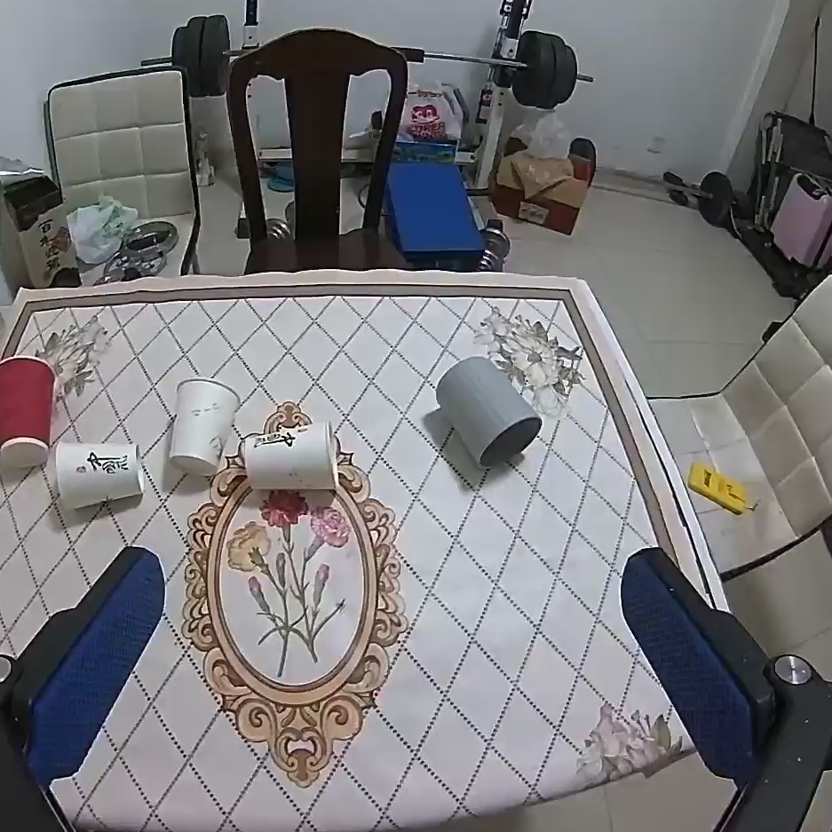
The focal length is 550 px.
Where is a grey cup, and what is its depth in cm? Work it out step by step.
Location: (487, 414)
Edges: (450, 369), (519, 452)
Apparent size = sqrt((519 - 450)**2 + (452 - 369)**2) = 108 px
Real size ~ 12.2 cm
Depth = focal length * real size / apparent size = 550 * 12.2 / 108 = 62.1 cm
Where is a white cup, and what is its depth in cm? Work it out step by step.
Location: (207, 406)
Edges: (191, 473), (212, 380)
Apparent size = sqrt((212 - 191)**2 + (473 - 380)**2) = 95 px
Real size ~ 10.1 cm
Depth = focal length * real size / apparent size = 550 * 10.1 / 95 = 58.5 cm
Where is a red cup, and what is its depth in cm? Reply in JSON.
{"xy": [24, 382], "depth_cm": 53.1}
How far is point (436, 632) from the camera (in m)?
0.488
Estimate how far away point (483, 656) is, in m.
0.477
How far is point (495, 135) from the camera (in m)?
2.113
